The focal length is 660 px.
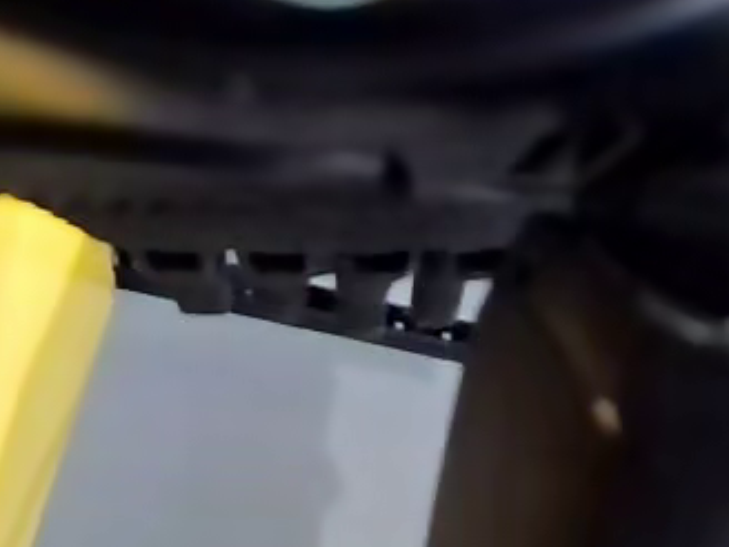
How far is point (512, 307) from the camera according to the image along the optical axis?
56mm

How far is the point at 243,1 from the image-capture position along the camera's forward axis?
0.174ft

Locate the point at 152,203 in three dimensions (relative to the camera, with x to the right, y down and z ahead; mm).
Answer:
(-22, -7, 69)

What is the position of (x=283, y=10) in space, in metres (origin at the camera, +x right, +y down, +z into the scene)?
(-0.006, -0.019, 0.053)

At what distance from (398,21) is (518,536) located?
1.58 inches

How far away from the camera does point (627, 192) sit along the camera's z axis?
5.4cm

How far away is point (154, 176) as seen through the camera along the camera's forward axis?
2.48 inches

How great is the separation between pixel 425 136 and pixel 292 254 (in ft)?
0.111

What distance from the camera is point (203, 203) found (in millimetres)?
67

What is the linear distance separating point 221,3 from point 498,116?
0.075ft

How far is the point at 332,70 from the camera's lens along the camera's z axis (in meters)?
0.055

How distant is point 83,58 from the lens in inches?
2.16

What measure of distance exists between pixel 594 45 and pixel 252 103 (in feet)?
0.086

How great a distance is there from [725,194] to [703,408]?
0.054ft

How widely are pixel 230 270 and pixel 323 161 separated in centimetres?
4.3

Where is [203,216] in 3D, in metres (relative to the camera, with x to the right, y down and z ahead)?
(-0.017, -0.006, 0.071)

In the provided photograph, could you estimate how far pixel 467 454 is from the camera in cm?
5.6

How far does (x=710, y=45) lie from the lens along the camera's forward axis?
0.051 meters
